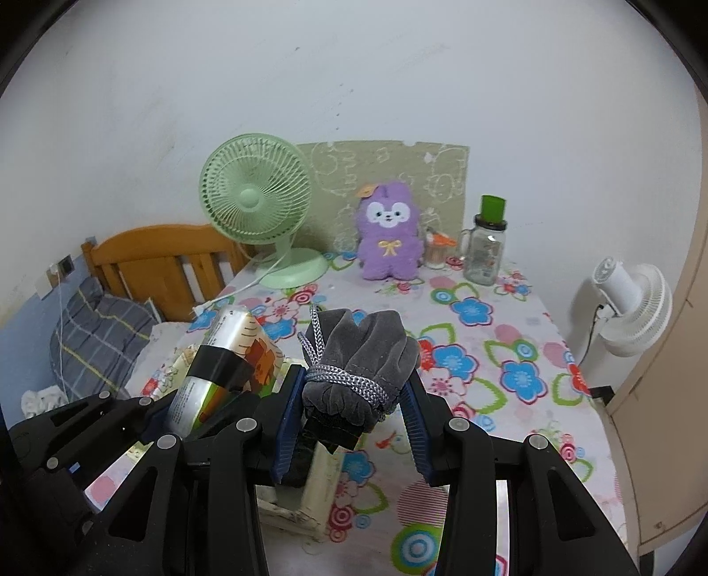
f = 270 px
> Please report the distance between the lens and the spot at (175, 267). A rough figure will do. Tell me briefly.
In this image, the depth of the spot at (175, 267) is roughly 31 inches.
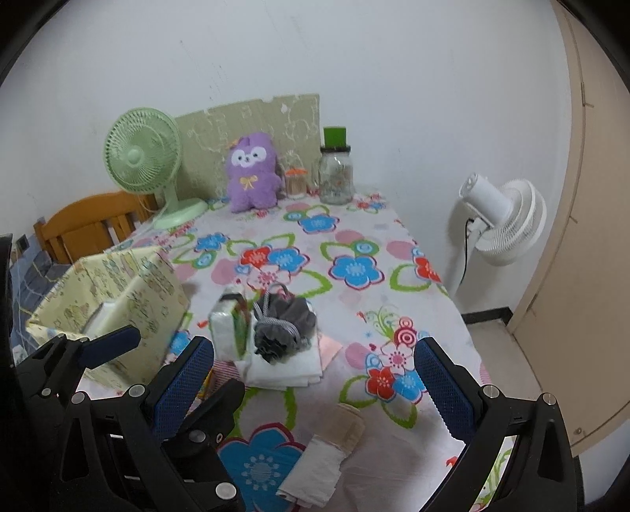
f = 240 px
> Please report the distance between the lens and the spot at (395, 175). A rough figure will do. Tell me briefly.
In this image, the depth of the spot at (395, 175) is roughly 26 inches.
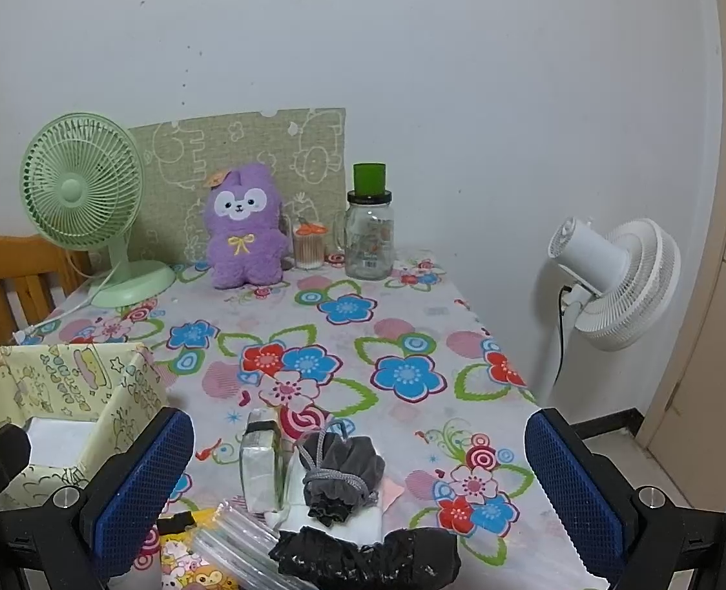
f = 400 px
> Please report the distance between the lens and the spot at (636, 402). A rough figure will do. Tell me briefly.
In this image, the depth of the spot at (636, 402) is roughly 46 inches.
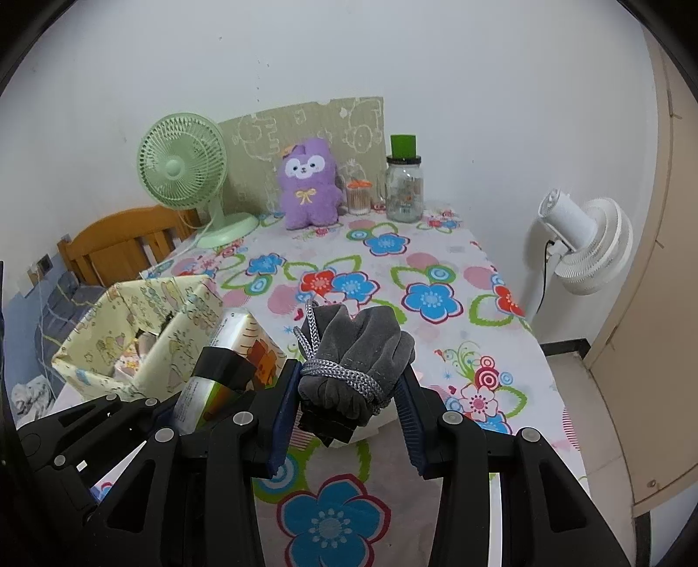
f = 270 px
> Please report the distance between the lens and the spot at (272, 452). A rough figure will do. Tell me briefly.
In this image, the depth of the spot at (272, 452) is roughly 3 inches.
